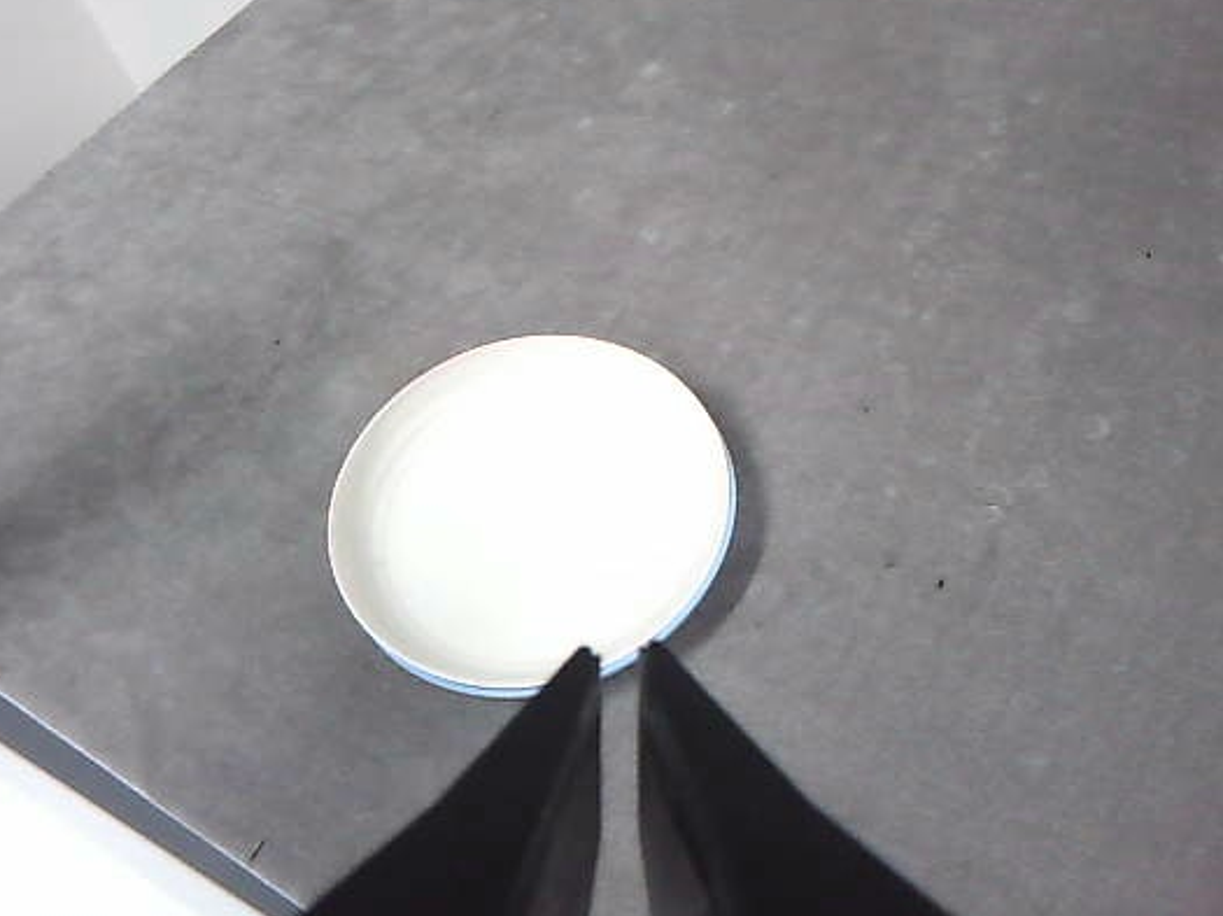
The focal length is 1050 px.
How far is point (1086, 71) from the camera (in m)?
0.682
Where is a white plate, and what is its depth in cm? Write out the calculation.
Location: (532, 506)
Edges: (331, 566), (727, 461)
Apparent size = √((727 - 331)² + (566 - 461)²) = 410 px
Actual size ≈ 20.6 cm
Depth = focal length · actual size / apparent size = 1050 · 20.6 / 410 = 52.8 cm
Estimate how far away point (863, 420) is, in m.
0.546
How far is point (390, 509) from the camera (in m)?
0.560
